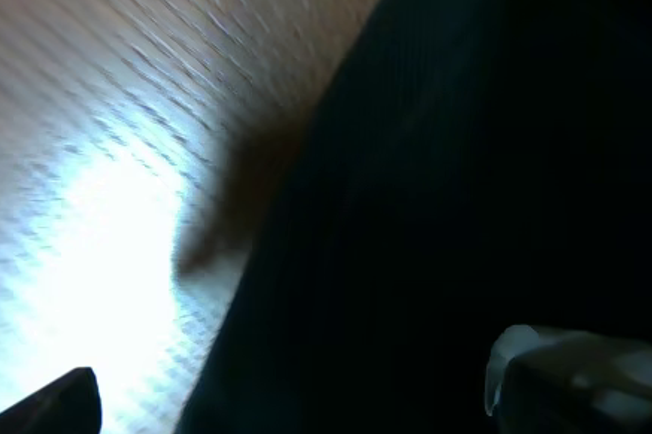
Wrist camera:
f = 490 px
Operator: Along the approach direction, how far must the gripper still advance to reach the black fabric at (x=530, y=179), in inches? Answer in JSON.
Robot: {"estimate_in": 1.2}
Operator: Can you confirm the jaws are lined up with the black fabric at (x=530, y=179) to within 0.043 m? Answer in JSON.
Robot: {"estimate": false}
